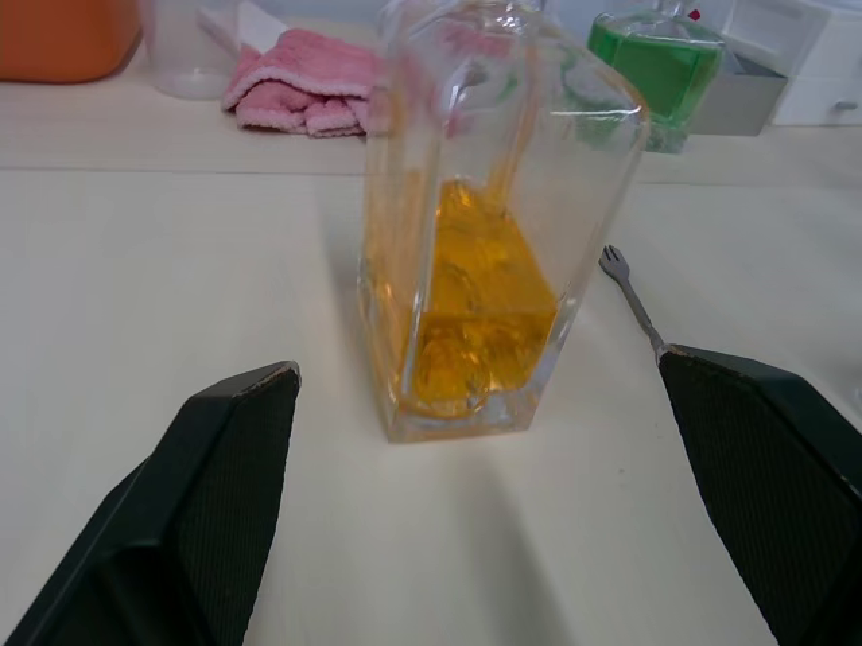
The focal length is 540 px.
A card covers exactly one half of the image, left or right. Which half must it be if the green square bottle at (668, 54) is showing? Left.
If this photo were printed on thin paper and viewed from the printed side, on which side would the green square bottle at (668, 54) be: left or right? Right.
